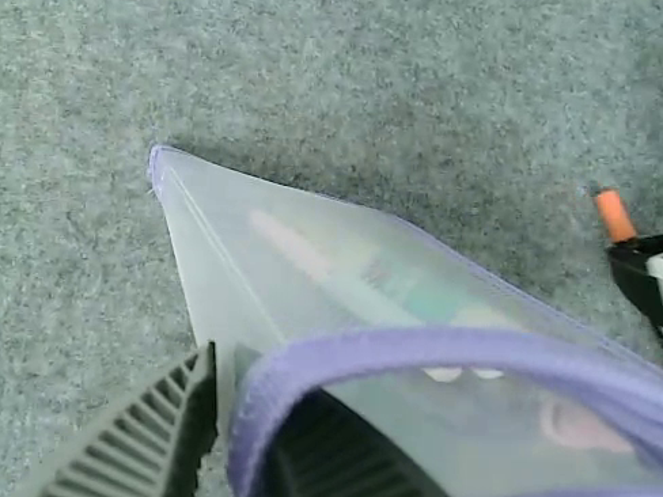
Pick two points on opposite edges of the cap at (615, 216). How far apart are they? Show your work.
Real size: about 3.0 cm
Endpoints: (603, 189), (626, 241)
Size in pixels = sqrt((626 - 603)^2 + (241 - 189)^2) = 57 px
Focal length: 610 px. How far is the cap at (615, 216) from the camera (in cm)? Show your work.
Depth = focal length * real size / size in pixels = 610 * 3.0 / 57 = 32.1 cm
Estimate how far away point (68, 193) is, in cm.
29.5
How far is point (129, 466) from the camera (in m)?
0.096
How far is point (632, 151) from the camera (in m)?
0.342
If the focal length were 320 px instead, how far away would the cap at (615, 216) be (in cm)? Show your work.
Depth = focal length * real size / size in pixels = 320 * 3.0 / 57 = 16.8 cm
